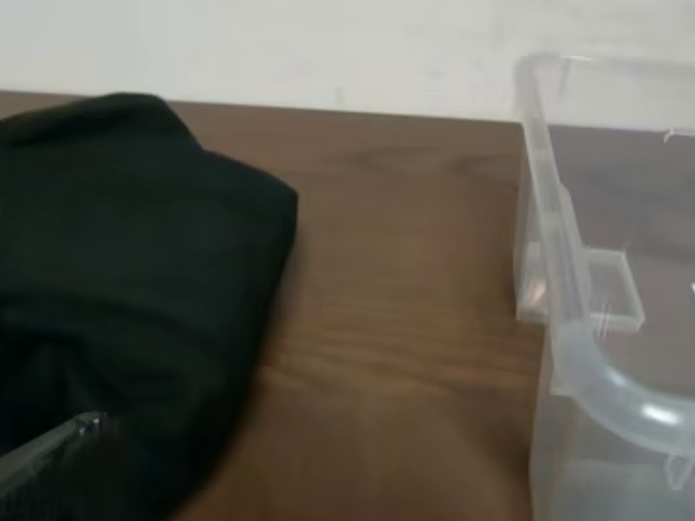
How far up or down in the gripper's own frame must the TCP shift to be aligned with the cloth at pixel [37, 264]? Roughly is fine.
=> Down by 7 centimeters
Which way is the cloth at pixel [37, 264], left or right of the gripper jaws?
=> Left
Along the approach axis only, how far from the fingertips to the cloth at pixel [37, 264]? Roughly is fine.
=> Approximately 17 centimeters
